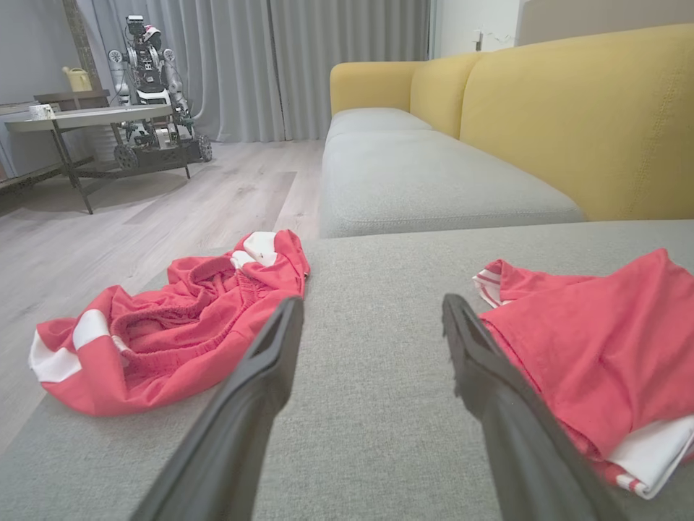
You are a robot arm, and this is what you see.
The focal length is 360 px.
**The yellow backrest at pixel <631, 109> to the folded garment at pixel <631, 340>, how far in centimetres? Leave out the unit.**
58.4

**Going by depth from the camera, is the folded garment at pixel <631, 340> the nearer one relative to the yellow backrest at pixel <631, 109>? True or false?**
True

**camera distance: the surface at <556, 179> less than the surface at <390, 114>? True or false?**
True

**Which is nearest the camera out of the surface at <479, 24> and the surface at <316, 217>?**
surface at <316, 217>

